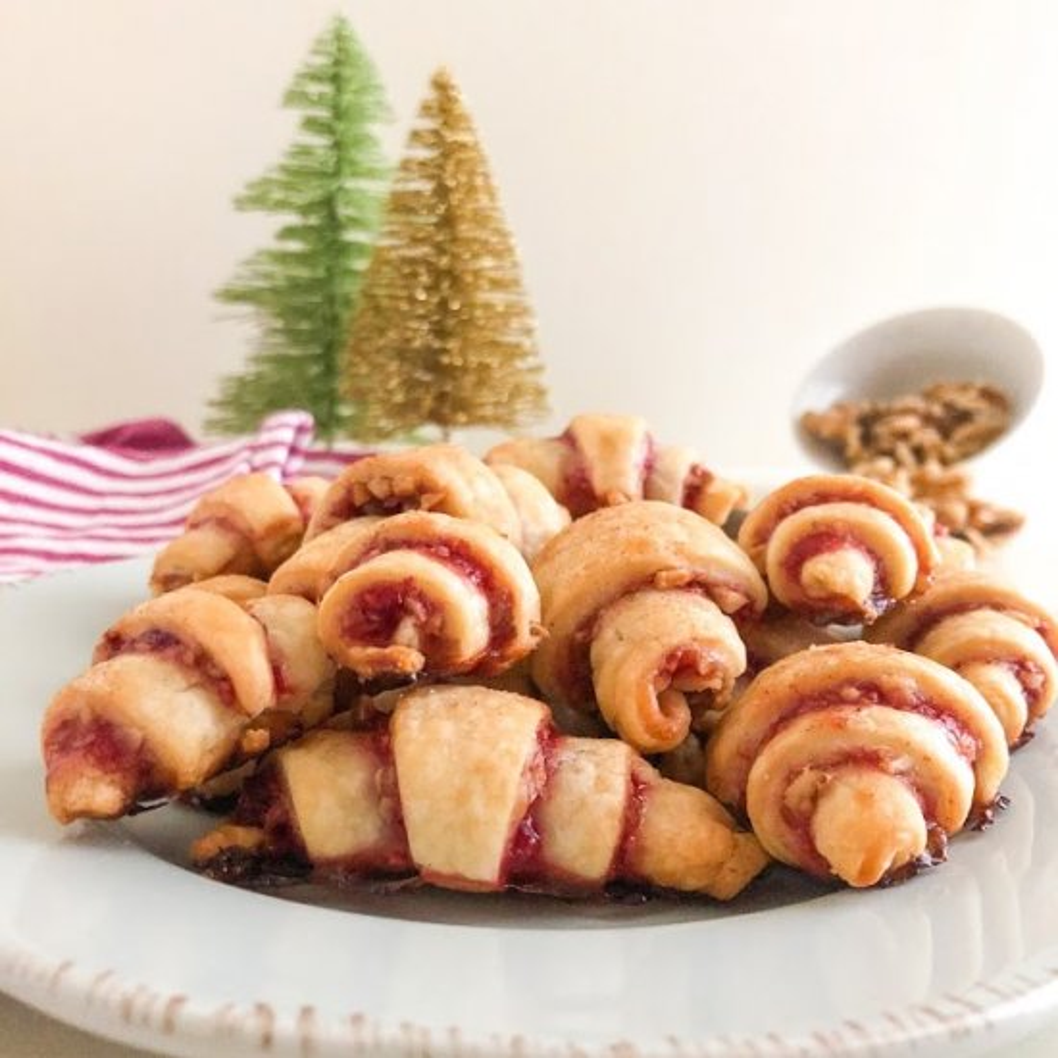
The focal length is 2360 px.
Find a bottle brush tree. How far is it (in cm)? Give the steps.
Position in the image: (310, 243)
Opposite edges: (252, 428), (345, 20)
Apparent size = sqrt((345 - 252)^2 + (428 - 20)^2) = 418 px
True size: about 11.1 cm
Distance from the camera = focal length * true size / apparent size = 2360 * 11.1 / 418 = 62.7 cm
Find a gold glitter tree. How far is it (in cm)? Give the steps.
Position in the image: (445, 293)
Opposite edges: (441, 70), (445, 435)
Apparent size = sqrt((445 - 441)^2 + (435 - 70)^2) = 365 px
True size: about 9.2 cm
Distance from the camera = focal length * true size / apparent size = 2360 * 9.2 / 365 = 59.5 cm
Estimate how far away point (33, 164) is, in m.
0.753
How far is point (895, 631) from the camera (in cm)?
40.5
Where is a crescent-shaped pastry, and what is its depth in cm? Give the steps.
Position in the image: (481, 806)
Opposite edges: (247, 791), (758, 845)
Apparent size = sqrt((758 - 247)^2 + (845 - 791)^2) = 514 px
True size: about 8.0 cm
Distance from the camera = focal length * true size / apparent size = 2360 * 8.0 / 514 = 36.7 cm
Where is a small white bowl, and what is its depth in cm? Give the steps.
Position in the image: (922, 366)
Opposite edges: (797, 389), (1037, 345)
Apparent size = sqrt((1037 - 797)^2 + (389 - 345)^2) = 244 px
True size: about 6.5 cm
Distance from the camera = focal length * true size / apparent size = 2360 * 6.5 / 244 = 62.9 cm
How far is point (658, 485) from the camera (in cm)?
44.0
